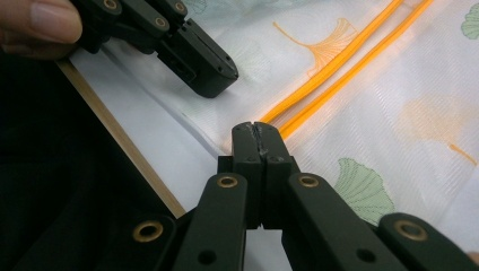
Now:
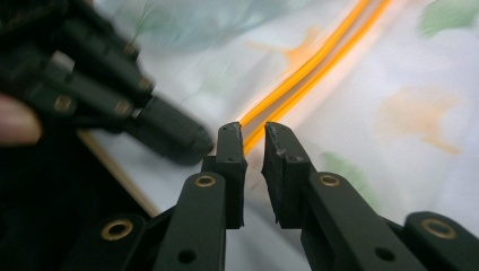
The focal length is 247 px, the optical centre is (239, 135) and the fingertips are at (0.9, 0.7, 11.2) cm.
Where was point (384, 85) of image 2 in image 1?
[414, 87]
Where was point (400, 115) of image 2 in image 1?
[425, 119]
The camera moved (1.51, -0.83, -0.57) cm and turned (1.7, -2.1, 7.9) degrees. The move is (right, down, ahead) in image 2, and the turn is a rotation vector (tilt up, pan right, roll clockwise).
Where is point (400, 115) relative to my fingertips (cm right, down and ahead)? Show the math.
Match in image 1: (425, 119)
Lens distortion: small
With the camera's turn undone = (425, 119) rotated by (-1.7, 2.1, -7.9) degrees = (435, 99)
Disparity in x = 435 - 400 = 35 px
Pixels from centre = 435 - 239 = 196 px
Depth = (focal length * move right - pixels from centre * move ahead) / disparity = (247 * 1.51 - 196 * (-0.57)) / 35 = (372.97 - (-111.72)) / 35 = 484.69 / 35 = 13.8 cm
Right of the camera = (x - centre x) * depth / focal length = (400 - 239) * 13.8 / 247 = 9.0 cm
Down from the camera = (y - centre y) * depth / focal length = (115 - 135) * 13.8 / 247 = -1.1 cm
From the fingertips = (right, down, depth) - fingertips = (9.0, -1.1, 13.8) - (0.9, 0.7, 11.2) = (8.1, -1.8, 2.6) cm
Is that point where the fingertips would close? no
